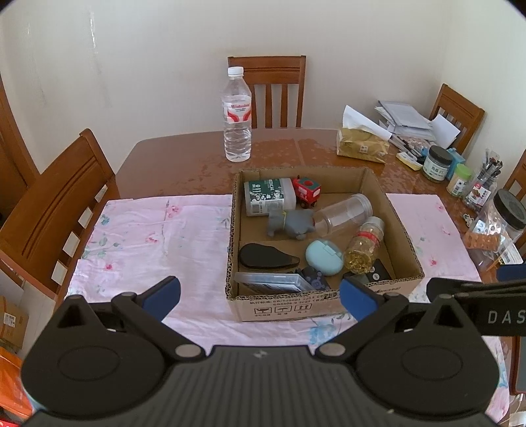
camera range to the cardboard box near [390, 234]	35.2 cm.
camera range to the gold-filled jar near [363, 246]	30.9 cm.
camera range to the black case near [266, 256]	34.7 cm.
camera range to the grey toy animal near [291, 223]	36.0 cm.
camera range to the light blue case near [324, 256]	33.5 cm.
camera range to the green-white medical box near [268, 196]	39.2 cm.
